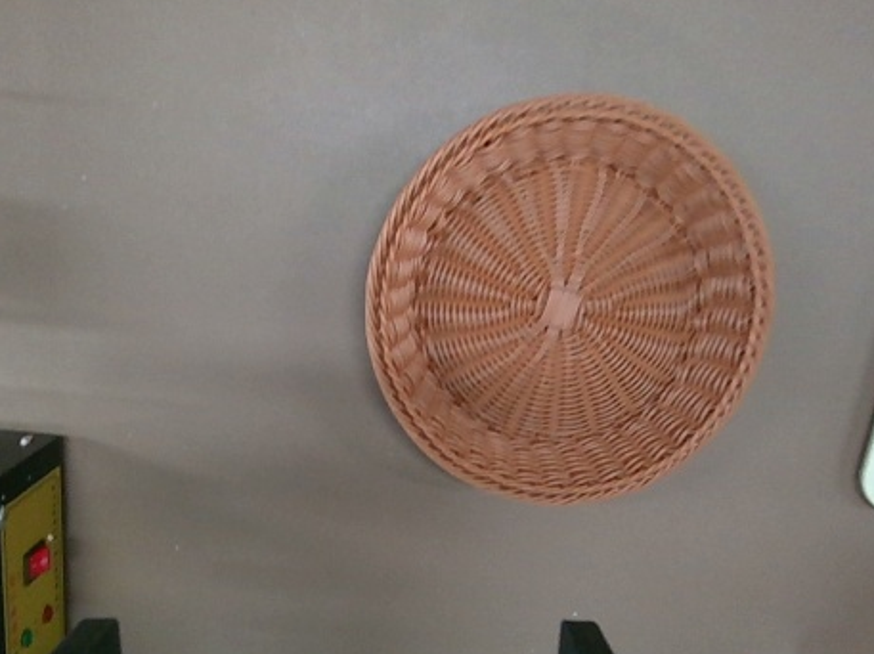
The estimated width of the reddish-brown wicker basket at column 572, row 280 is 29.1 centimetres.
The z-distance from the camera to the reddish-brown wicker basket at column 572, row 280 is 56.9 centimetres.
